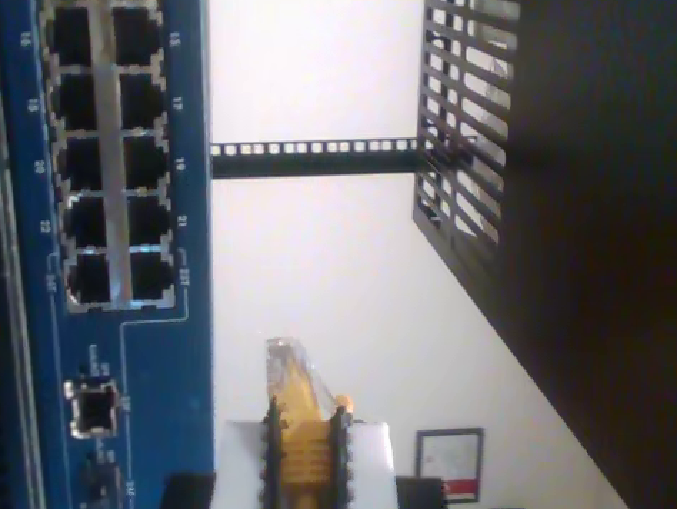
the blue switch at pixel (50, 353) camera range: 21.4 centimeters
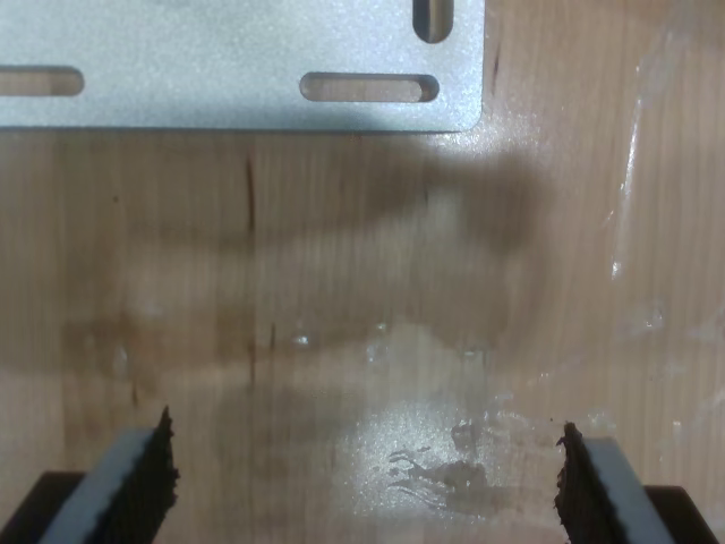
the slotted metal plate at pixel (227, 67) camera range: 14.7 centimeters
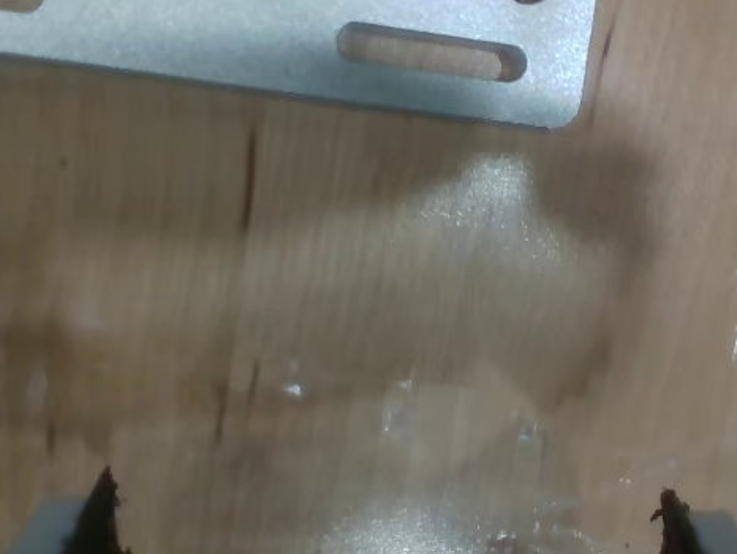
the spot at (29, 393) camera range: 16.0 centimeters
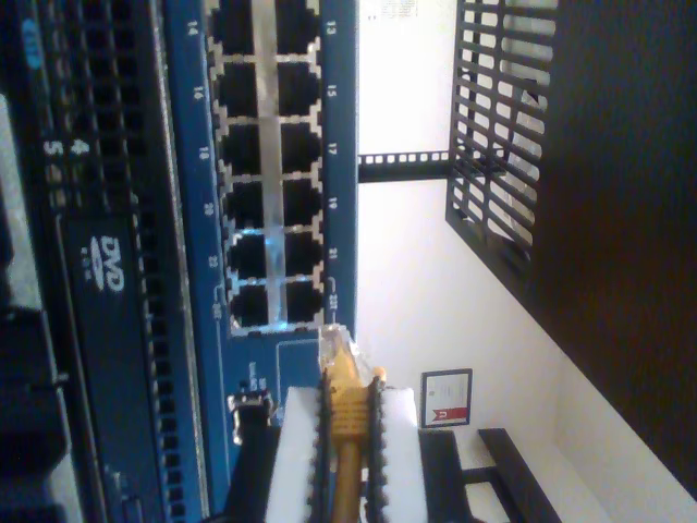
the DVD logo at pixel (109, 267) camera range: 15.7 centimeters
